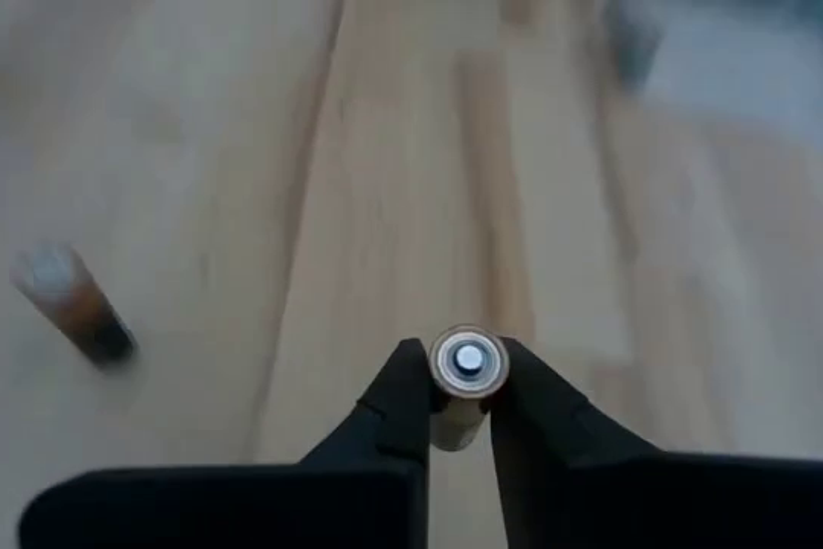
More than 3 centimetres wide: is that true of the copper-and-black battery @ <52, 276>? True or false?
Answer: false
